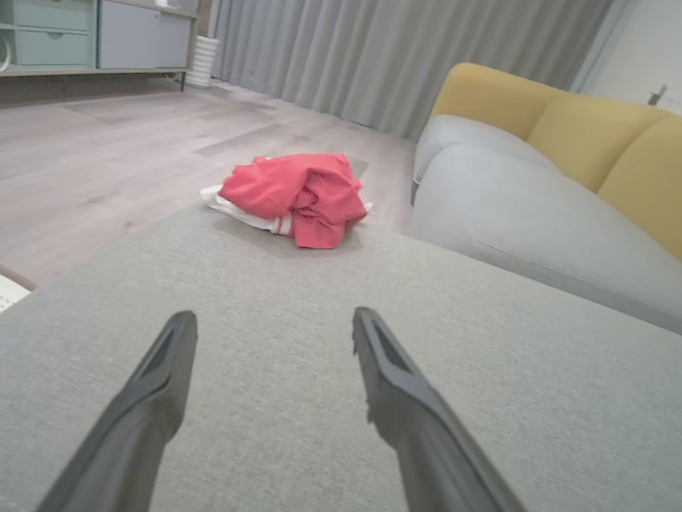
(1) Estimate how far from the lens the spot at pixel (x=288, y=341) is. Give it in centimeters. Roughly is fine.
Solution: 27 centimeters
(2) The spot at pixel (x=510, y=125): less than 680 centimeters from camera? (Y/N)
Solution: Y
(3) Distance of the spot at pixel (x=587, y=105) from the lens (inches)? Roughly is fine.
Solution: 83 inches
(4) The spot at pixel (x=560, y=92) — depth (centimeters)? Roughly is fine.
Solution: 271 centimeters
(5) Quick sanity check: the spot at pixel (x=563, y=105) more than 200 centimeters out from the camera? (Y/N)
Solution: Y
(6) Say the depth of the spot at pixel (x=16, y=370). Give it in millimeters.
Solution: 196 millimeters
